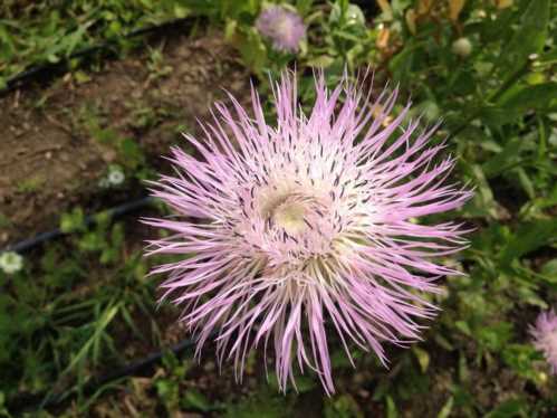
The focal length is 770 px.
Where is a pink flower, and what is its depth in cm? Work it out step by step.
Location: (307, 228)
Endpoints: (164, 295), (452, 159)
Apparent span = sqrt((452 - 164)**2 + (295 - 159)**2) = 318 px
Actual span ~ 10.3 cm
Depth = focal length * actual span / apparent span = 770 * 10.3 / 318 = 24.9 cm
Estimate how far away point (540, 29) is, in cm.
26.0
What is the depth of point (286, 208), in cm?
26.1
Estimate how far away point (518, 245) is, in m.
0.284
